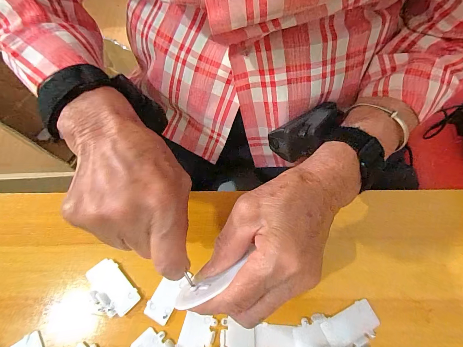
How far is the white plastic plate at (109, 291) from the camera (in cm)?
23.6
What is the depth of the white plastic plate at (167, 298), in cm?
23.5
